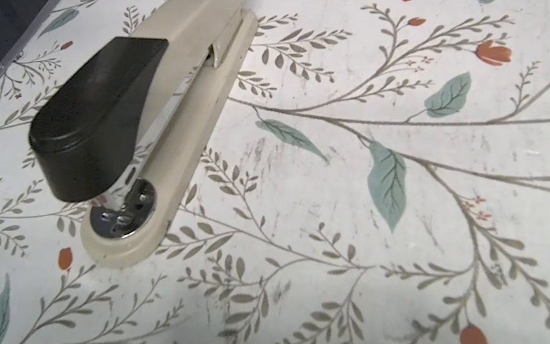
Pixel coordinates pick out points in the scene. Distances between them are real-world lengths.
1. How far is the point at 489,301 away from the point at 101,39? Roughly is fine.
Approximately 0.25 m.
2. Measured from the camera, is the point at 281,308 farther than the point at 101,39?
No.
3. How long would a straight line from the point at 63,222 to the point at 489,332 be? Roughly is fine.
Approximately 0.17 m.
